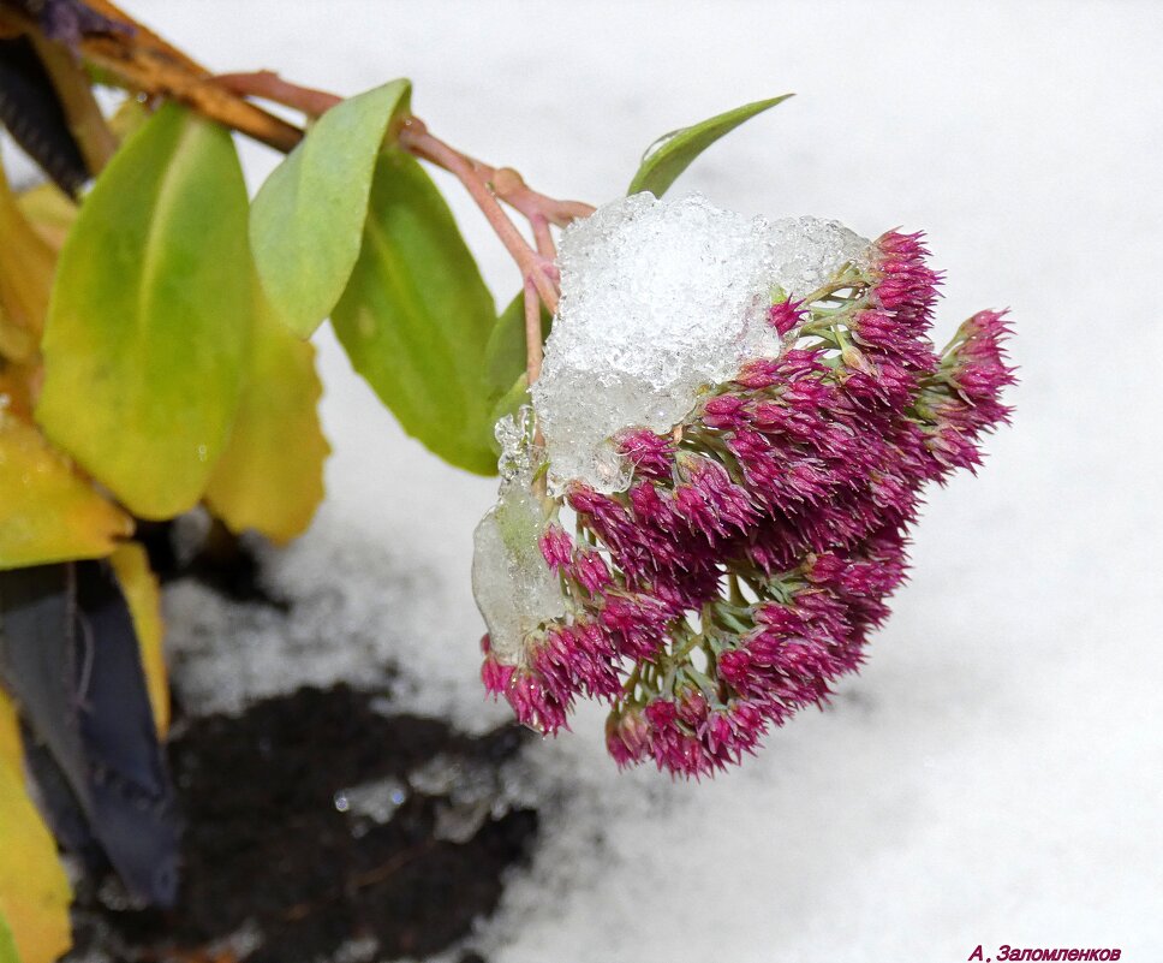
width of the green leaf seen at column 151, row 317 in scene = 3.0 cm
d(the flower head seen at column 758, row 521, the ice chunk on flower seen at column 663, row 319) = 2.7 cm
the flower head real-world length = 7.2 cm
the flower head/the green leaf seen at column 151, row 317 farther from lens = the green leaf
